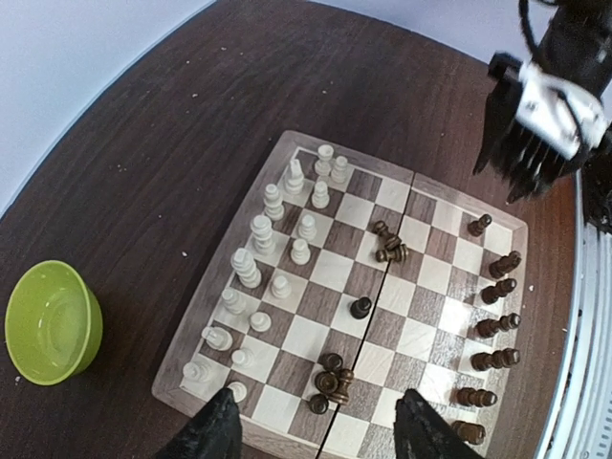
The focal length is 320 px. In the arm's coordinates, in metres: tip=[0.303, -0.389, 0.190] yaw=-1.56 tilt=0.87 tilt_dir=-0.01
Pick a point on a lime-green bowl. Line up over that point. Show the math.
Lime-green bowl: at (54, 316)
Where the gripper would land: (310, 392)
Offset right in the picture: about -0.260 m
Offset up in the picture: about 0.041 m
Picture right, in the arm's axes = (cos(yaw), sin(yaw)) = (cos(-1.56), sin(-1.56)) = (0.011, -1.000)
Picture up, in the arm's axes = (-sin(yaw), cos(yaw)) = (1.000, 0.011)
Move = offset right * picture right + offset up * picture up = -0.260 * (0.011, -1.000) + 0.041 * (1.000, 0.011) = (0.038, 0.260) m
Target = tip + move = (0.303, -0.389) + (0.038, 0.260) = (0.341, -0.129) m
Length of the move = sqrt(0.038^2 + 0.260^2) = 0.263 m
Already lined up (within 0.02 m)? 0.263 >= 0.02, so no
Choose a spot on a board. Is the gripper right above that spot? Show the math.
Board: at (417, 339)
Where the gripper would land: (310, 392)
Offset right in the picture: about 0.088 m
Offset up in the picture: about 0.041 m
Picture right, in the arm's axes = (cos(yaw), sin(yaw)) = (cos(-1.56), sin(-1.56)) = (0.011, -1.000)
Picture up, in the arm's axes = (-sin(yaw), cos(yaw)) = (1.000, 0.011)
Move = offset right * picture right + offset up * picture up = 0.088 * (0.011, -1.000) + 0.041 * (1.000, 0.011) = (0.042, -0.088) m
Target = tip + move = (0.303, -0.389) + (0.042, -0.088) = (0.345, -0.477) m
Length of the move = sqrt(0.042^2 + (-0.088)^2) = 0.098 m
Lined up (within 0.02 m)? 0.098 >= 0.02, so no
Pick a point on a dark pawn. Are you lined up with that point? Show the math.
Dark pawn: at (488, 327)
Where the gripper would land: (310, 392)
Offset right in the picture: about 0.152 m
Offset up in the picture: about 0.045 m
Picture right, in the arm's axes = (cos(yaw), sin(yaw)) = (cos(-1.56), sin(-1.56)) = (0.011, -1.000)
Picture up, in the arm's axes = (-sin(yaw), cos(yaw)) = (1.000, 0.011)
Move = offset right * picture right + offset up * picture up = 0.152 * (0.011, -1.000) + 0.045 * (1.000, 0.011) = (0.047, -0.152) m
Target = tip + move = (0.303, -0.389) + (0.047, -0.152) = (0.350, -0.541) m
Length of the move = sqrt(0.047^2 + (-0.152)^2) = 0.159 m
Lined up (within 0.02 m)? 0.159 >= 0.02, so no
